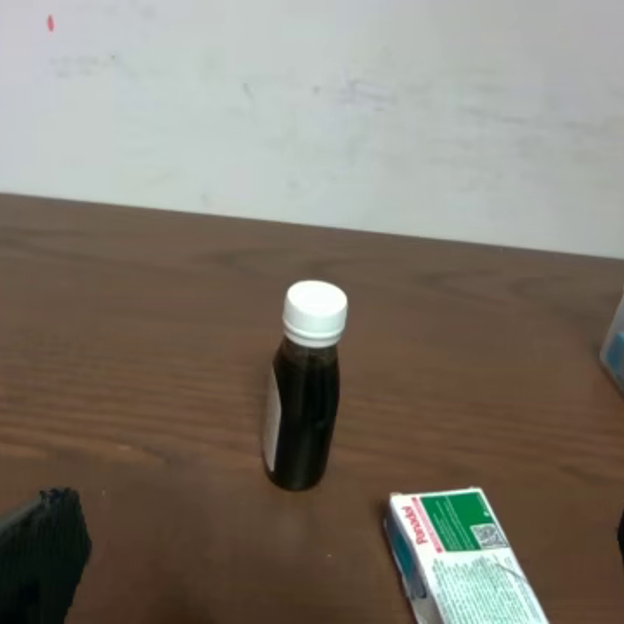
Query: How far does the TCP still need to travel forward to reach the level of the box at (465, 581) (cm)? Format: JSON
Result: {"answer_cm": 9.5}
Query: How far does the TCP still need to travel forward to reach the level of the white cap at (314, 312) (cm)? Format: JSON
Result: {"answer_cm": 16.1}
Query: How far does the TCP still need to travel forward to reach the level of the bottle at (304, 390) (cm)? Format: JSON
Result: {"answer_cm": 16.0}
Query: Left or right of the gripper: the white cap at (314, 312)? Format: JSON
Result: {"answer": "left"}
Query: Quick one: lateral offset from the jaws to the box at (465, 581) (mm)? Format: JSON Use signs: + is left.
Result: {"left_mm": -55}
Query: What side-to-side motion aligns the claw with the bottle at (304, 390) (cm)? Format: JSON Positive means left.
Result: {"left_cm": 1.6}
